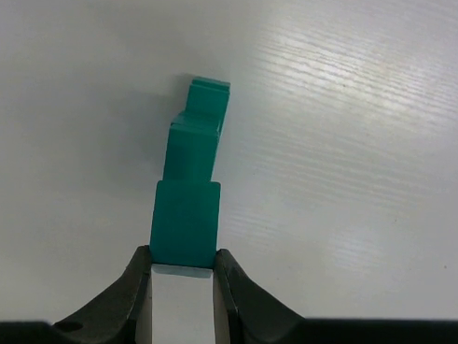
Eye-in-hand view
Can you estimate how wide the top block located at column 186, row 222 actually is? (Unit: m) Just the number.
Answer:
0.025
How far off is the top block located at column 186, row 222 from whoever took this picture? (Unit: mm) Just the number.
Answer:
144
